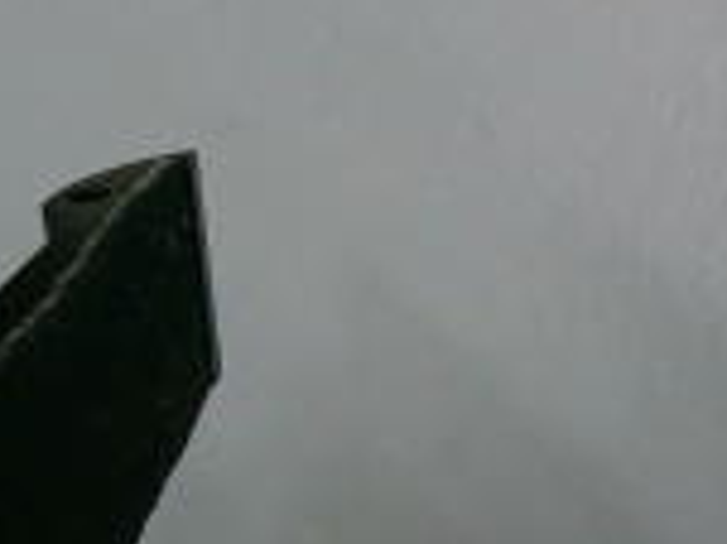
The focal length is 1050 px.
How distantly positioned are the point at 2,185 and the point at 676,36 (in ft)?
0.387

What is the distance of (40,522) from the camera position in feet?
0.249

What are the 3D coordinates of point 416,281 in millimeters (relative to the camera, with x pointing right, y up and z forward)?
(8, -1, 155)

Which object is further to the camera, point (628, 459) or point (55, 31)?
point (55, 31)

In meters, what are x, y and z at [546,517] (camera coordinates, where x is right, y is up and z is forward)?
(0.023, -0.030, 0.132)

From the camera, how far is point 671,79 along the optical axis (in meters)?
0.161

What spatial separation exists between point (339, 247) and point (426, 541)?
4.8 cm

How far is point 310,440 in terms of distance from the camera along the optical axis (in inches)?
5.80

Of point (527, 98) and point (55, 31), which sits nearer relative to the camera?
point (527, 98)

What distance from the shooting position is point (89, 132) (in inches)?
7.53

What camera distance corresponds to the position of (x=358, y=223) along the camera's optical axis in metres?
0.164

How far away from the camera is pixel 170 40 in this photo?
0.650 feet

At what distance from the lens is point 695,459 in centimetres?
13.0

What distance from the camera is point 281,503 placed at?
144 mm

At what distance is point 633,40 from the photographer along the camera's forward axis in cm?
16.7

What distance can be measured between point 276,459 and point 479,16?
0.083m

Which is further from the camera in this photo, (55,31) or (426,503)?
(55,31)

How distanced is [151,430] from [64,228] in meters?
0.018

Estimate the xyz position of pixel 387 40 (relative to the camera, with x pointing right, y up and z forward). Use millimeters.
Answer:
(5, 41, 183)

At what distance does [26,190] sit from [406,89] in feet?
0.221

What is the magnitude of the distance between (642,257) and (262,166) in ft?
0.214

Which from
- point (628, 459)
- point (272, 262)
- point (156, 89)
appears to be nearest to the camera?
point (628, 459)

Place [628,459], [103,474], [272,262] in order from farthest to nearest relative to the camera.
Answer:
[272,262] > [628,459] > [103,474]
